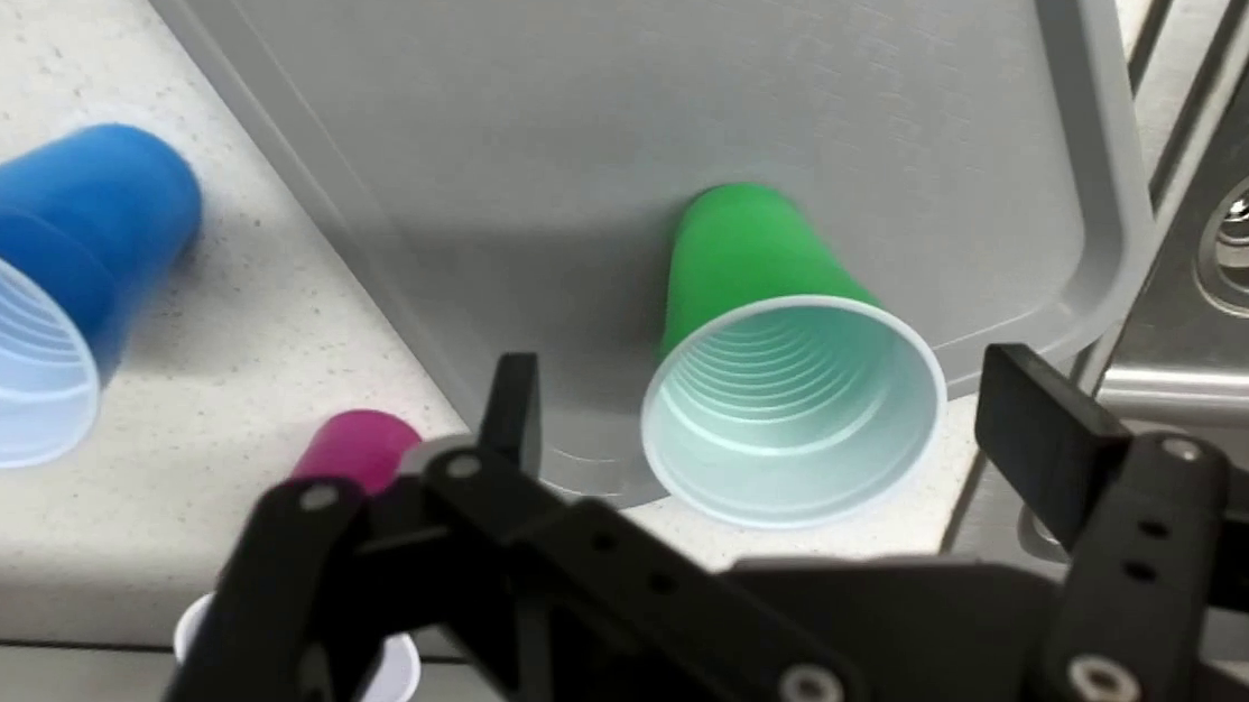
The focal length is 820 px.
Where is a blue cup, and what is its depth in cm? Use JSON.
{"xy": [38, 288], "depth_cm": 23.1}
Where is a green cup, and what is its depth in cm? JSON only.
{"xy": [790, 360], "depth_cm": 31.4}
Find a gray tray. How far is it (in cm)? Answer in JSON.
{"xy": [599, 97], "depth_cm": 32.1}
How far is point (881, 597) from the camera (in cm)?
8.9
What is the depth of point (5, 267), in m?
0.227
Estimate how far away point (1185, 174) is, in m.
0.347
